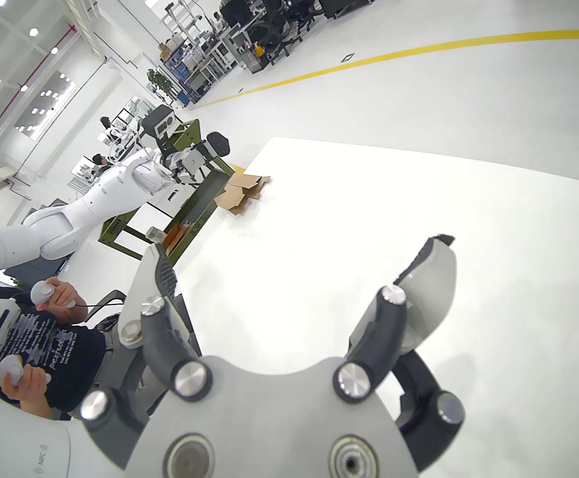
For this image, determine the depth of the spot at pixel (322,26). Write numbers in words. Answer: two hundred ninety-three centimetres
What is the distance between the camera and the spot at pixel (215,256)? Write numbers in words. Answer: sixty-three centimetres
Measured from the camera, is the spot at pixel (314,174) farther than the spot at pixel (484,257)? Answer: yes
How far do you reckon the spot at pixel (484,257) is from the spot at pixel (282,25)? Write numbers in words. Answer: three hundred seventy centimetres
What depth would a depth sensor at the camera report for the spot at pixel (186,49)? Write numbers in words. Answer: three hundred eighty-two centimetres
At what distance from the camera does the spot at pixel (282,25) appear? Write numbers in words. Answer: two hundred seventy-five centimetres
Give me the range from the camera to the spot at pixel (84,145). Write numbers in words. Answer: four hundred four centimetres
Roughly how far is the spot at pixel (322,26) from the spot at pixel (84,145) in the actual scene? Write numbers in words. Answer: four hundred seventy-seven centimetres
